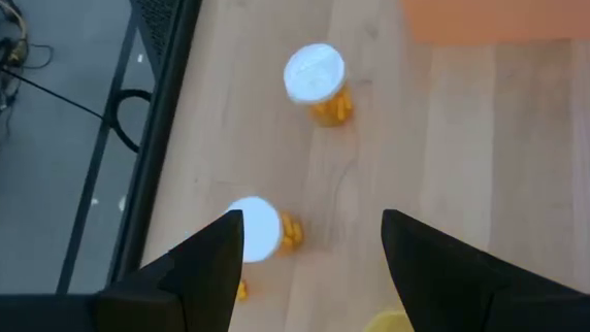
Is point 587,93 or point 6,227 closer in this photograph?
point 587,93

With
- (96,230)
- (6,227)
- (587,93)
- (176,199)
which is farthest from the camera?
(6,227)

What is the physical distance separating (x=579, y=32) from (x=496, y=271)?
0.871 ft

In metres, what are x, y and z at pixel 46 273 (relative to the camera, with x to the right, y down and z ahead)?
(-1.136, 0.493, 1.473)

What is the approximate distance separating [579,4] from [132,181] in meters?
0.38

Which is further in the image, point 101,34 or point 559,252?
point 101,34

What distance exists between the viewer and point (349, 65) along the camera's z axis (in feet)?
0.99

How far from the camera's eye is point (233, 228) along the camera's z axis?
3.60 inches

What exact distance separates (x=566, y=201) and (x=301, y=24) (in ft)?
0.85

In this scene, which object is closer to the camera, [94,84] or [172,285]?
[172,285]

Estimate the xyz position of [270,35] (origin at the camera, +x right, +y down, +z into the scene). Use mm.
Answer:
(-25, -132, 338)

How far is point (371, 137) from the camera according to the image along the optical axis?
281mm

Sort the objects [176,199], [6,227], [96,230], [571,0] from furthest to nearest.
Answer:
[6,227]
[96,230]
[176,199]
[571,0]

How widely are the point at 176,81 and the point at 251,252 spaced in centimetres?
22.2

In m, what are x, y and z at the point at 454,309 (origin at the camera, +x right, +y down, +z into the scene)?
(0.033, 0.030, 0.070)

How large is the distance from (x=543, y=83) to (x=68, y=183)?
6.038 ft

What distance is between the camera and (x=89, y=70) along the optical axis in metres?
1.73

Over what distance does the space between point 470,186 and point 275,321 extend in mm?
184

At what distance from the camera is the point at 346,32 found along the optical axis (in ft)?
1.02

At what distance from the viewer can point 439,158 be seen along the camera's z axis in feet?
0.85

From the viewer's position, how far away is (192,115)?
0.35 metres

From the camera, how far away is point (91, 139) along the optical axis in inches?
62.59

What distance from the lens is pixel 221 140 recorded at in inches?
12.90
